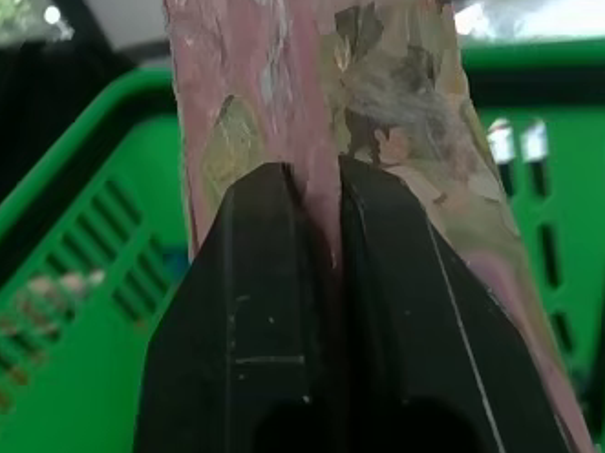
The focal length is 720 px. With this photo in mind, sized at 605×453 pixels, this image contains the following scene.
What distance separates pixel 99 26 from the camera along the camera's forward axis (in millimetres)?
895

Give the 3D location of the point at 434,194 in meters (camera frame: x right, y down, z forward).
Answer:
(0.018, -0.005, 0.100)

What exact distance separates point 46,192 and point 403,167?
12.00 inches

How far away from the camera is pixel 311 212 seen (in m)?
0.090

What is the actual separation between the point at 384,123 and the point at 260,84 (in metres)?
0.024

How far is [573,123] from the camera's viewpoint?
23.7cm

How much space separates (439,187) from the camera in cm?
10.1

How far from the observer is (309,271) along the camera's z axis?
70 mm

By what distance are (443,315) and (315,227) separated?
25 millimetres

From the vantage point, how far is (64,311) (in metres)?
0.372

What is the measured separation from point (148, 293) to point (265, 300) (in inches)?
13.81

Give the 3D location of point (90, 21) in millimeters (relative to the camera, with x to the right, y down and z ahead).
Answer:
(-272, -264, 888)

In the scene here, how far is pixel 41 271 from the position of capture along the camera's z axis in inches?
14.24

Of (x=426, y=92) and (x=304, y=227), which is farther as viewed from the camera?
(x=426, y=92)

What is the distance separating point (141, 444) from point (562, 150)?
20.8 cm

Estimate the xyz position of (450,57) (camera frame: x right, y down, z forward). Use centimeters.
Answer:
(2.4, -2.7, 11.6)

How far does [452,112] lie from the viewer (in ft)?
0.366

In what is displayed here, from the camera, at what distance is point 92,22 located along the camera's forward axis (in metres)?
0.890

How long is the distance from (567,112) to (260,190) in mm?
182
